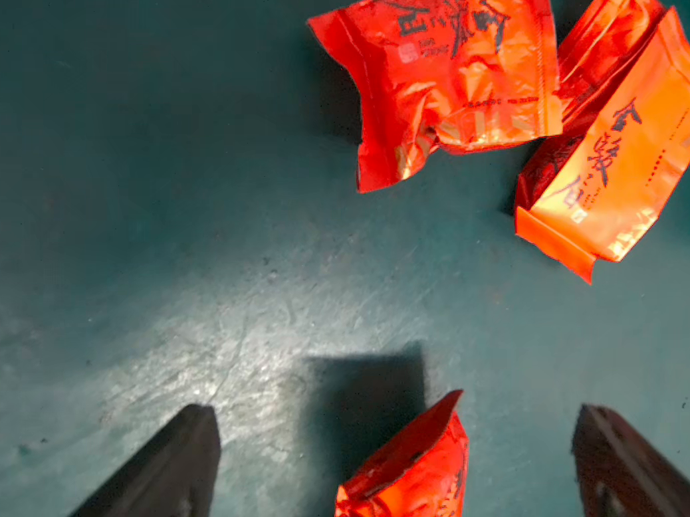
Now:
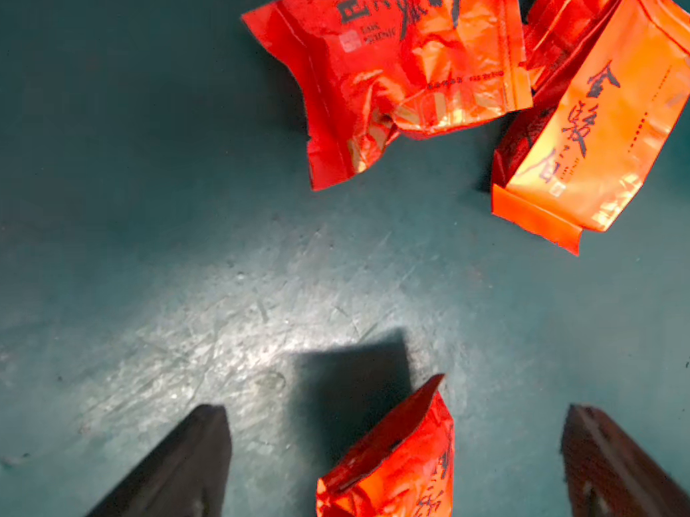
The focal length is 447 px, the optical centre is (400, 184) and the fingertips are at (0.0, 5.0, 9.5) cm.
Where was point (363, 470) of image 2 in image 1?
[384, 479]
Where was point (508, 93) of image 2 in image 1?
[541, 118]
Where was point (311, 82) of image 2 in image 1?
[365, 88]
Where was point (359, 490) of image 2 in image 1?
[379, 500]
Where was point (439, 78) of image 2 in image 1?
[480, 98]
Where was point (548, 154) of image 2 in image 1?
[573, 180]
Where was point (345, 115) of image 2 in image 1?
[396, 122]
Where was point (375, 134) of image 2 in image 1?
[422, 144]
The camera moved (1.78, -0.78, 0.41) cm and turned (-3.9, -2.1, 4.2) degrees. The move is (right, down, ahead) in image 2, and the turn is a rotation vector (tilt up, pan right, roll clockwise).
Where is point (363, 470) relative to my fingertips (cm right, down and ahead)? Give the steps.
Match in image 1: (384, 479)
Lens distortion: small
With the camera's turn undone = (384, 479) rotated by (3.9, 2.1, -4.2) degrees = (420, 437)
Parallax in x = 420 - 363 = 57 px
Pixels from centre = 420 - 400 = 20 px
Depth = (focal length * move right - pixels from centre * move ahead) / parallax = (447 * 1.78 - 20 * 0.41) / 57 = (795.66 - 8.2) / 57 = 787.46 / 57 = 13.8 cm
Right of the camera ~ -1.2 cm
Down from the camera ~ 8.3 cm
From the fingertips = (right, down, depth) - fingertips = (-1.2, 8.3, 13.8) - (0.0, 5.0, 9.5) = (-1.2, 3.3, 4.3) cm
If I closed now, would that point be between the fingertips? no
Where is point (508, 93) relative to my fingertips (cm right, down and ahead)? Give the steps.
Match in image 1: (541, 118)
Lens distortion: small
With the camera's turn undone = (541, 118) rotated by (3.9, 2.1, -4.2) degrees = (555, 74)
Parallax in x = 555 - 508 = 47 px
Pixels from centre = 555 - 400 = 155 px
Depth = (focal length * move right - pixels from centre * move ahead) / parallax = (447 * 1.78 - 155 * 0.41) / 47 = (795.66 - 63.55) / 47 = 732.11 / 47 = 15.6 cm
Right of the camera ~ 3.8 cm
Down from the camera ~ -3.0 cm
From the fingertips = (right, down, depth) - fingertips = (3.8, -3.0, 15.6) - (0.0, 5.0, 9.5) = (3.8, -8.0, 6.1) cm
If I closed now, would that point be between the fingertips? no
